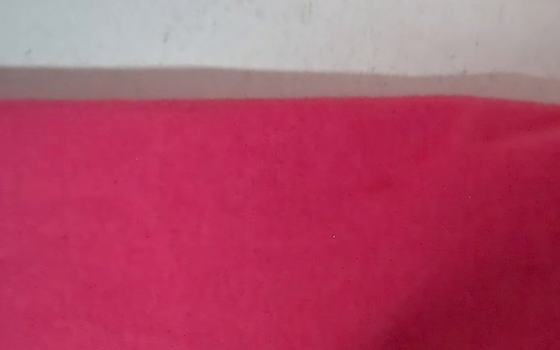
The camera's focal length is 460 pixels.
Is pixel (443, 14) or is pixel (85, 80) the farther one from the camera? Pixel (85, 80)
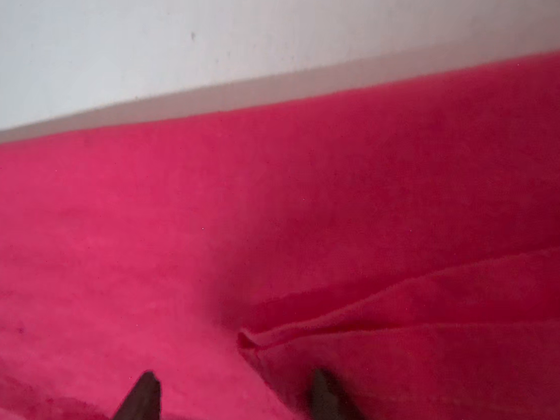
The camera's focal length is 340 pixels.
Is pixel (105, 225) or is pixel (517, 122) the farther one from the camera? Pixel (105, 225)
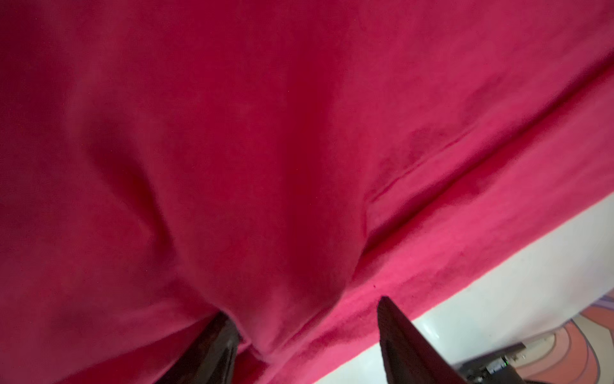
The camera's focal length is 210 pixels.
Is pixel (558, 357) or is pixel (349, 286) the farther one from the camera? Pixel (558, 357)
